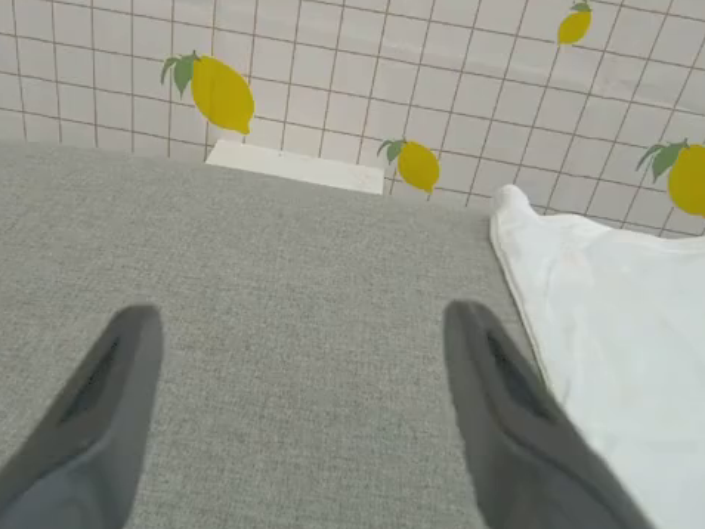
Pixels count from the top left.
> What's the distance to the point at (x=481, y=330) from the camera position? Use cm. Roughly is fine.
12cm
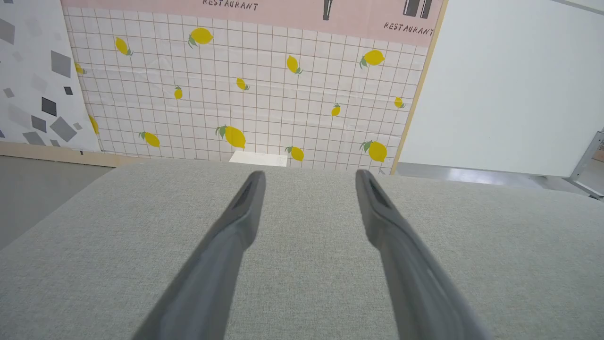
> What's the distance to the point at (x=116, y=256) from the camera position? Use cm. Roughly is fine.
24cm
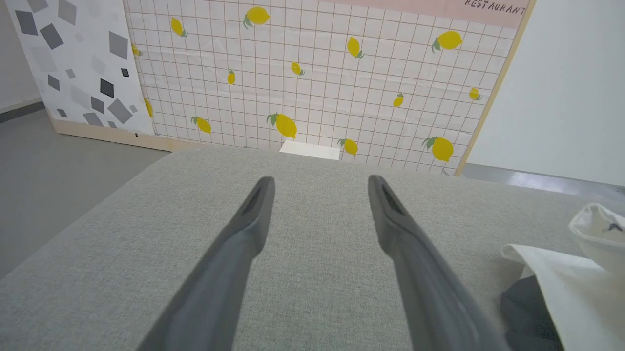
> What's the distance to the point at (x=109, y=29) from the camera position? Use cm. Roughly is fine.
82cm
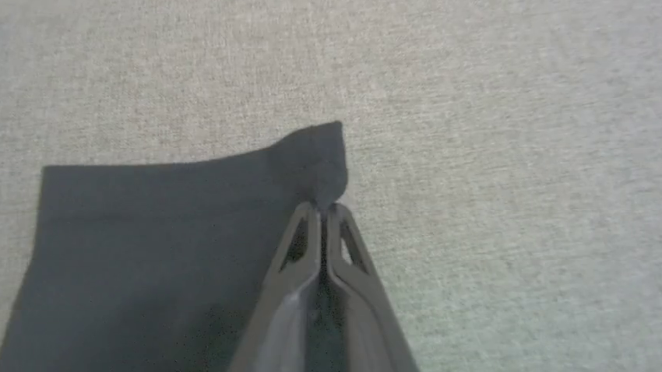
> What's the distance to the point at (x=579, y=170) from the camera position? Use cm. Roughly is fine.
14cm
